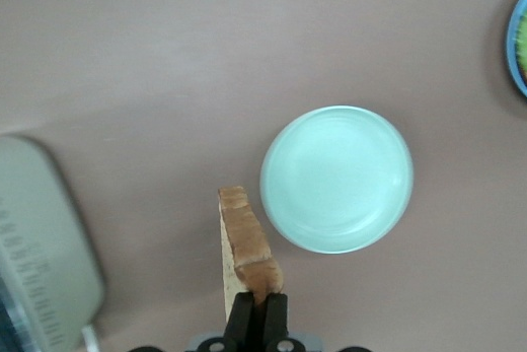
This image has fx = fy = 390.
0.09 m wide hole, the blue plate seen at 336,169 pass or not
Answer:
No.
